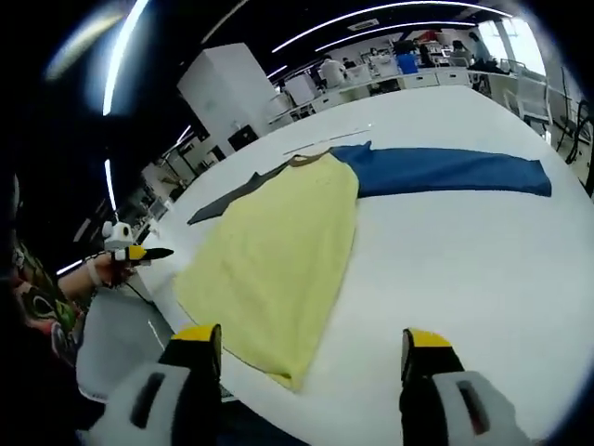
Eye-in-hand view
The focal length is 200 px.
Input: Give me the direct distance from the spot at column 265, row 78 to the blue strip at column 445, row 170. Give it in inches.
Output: 147.2 in
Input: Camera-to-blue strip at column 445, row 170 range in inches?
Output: 8.1 in
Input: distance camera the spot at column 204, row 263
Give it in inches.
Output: 13.3 in
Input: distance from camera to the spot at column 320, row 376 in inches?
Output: 4.8 in
